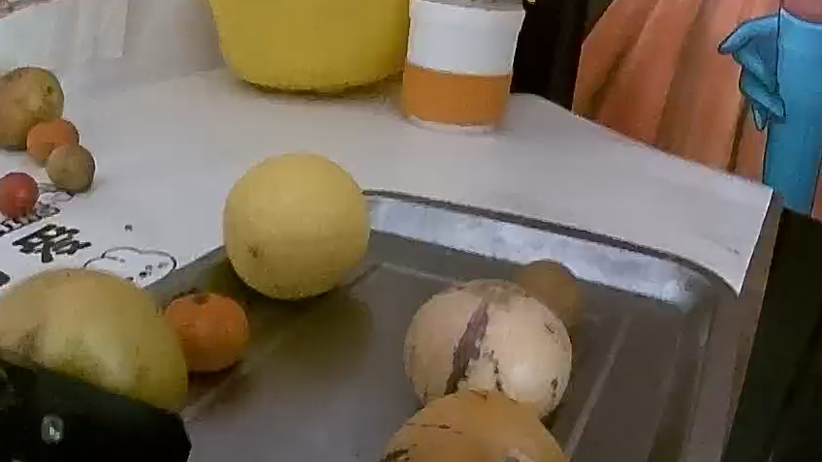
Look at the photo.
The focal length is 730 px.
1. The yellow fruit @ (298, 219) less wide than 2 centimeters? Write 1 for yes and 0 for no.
0
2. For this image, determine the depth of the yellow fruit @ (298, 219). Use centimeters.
25.0 centimeters
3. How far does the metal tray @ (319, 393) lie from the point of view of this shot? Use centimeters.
23.0 centimeters
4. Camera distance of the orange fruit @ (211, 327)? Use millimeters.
222 millimeters
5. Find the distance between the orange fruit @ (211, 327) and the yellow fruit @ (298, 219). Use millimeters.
52 millimeters
